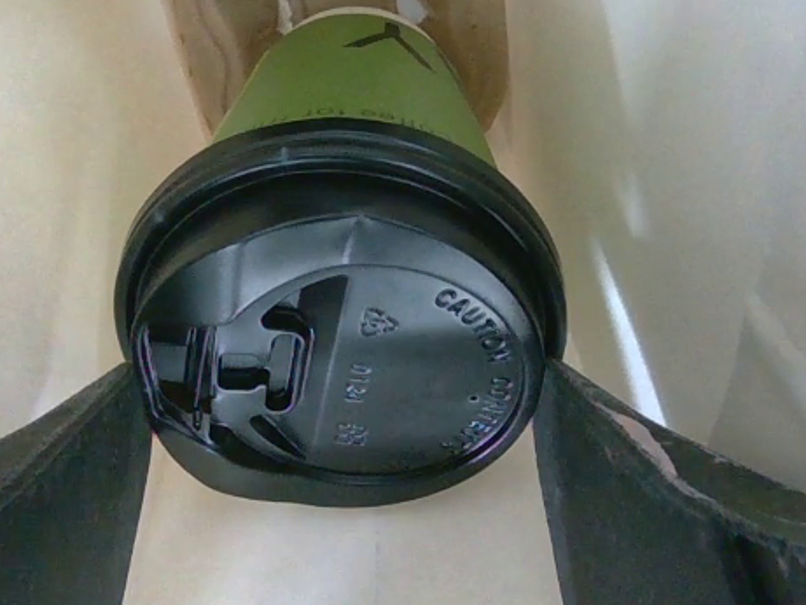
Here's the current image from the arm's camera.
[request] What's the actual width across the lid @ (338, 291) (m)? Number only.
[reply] 0.079
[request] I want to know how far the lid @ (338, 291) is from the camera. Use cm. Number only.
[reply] 12.6
